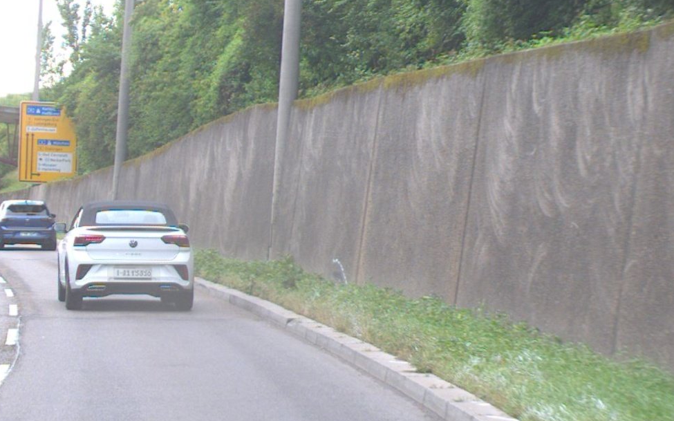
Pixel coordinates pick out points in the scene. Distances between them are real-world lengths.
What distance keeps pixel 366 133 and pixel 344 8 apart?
11.1 m

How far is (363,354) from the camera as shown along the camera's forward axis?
23380 mm

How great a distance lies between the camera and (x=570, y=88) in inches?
875

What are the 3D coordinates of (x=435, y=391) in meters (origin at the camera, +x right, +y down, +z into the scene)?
(0.76, 1.40, 18.40)

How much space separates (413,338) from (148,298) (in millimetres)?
10220

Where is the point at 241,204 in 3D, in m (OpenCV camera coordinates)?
(-2.07, -0.13, 51.52)

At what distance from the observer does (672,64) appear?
60.0 feet

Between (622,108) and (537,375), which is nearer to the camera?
(537,375)

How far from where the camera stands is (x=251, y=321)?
2992cm

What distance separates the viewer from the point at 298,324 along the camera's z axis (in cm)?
2888

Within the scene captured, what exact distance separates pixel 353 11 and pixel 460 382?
2890cm

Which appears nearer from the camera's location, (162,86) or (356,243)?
(356,243)

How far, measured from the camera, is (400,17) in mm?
42730

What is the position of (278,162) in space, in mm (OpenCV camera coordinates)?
(-1173, -956, 47054)

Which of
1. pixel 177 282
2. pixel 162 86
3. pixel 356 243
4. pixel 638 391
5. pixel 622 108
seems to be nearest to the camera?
pixel 638 391

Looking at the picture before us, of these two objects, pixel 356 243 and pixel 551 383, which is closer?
pixel 551 383

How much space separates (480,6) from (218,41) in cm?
3355

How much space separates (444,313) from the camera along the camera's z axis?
82.9 ft

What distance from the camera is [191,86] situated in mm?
69672

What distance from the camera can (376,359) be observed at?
22.2m

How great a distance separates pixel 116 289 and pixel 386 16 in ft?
33.0

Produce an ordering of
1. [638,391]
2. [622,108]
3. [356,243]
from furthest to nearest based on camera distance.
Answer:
[356,243] > [622,108] > [638,391]

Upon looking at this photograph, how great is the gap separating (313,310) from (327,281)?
3.92 metres
